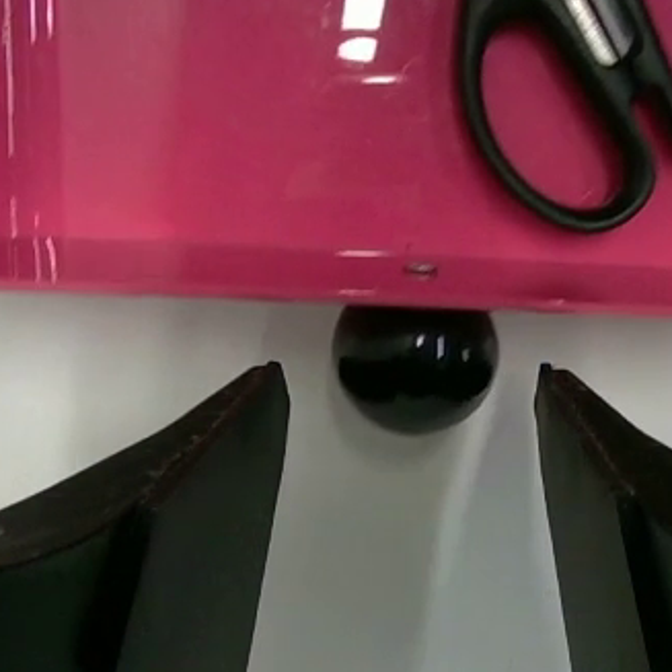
In this image, the depth of the round black knob is roughly 0.141 m.
